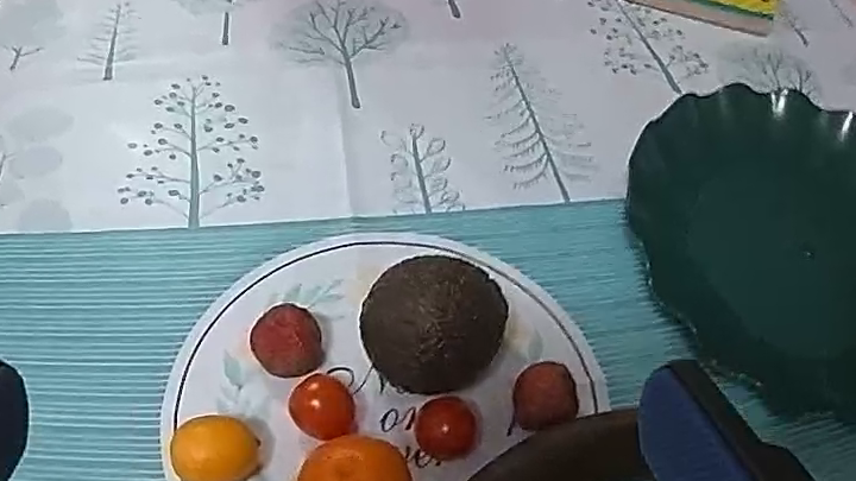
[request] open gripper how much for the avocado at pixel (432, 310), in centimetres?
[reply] around 6.1 cm
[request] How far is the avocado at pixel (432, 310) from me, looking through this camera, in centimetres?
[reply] around 29.0 cm
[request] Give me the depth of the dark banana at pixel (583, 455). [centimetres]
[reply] around 26.2 cm
